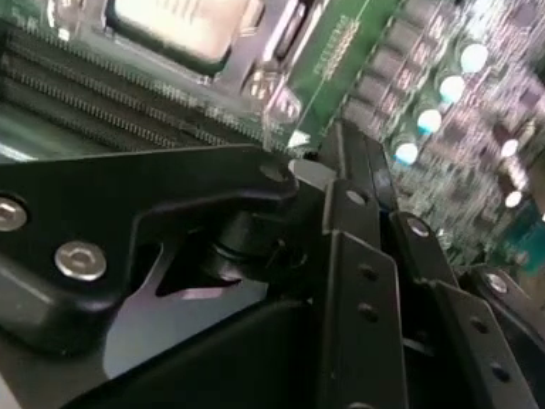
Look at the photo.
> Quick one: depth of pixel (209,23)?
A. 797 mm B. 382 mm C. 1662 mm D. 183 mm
D
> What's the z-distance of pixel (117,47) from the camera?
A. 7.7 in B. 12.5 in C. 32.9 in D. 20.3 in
A
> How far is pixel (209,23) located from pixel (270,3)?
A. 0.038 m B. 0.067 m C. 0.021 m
C
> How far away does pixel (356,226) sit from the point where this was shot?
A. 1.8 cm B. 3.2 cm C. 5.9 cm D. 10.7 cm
D
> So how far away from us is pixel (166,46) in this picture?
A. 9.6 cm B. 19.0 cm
B
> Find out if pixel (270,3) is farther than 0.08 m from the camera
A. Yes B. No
A
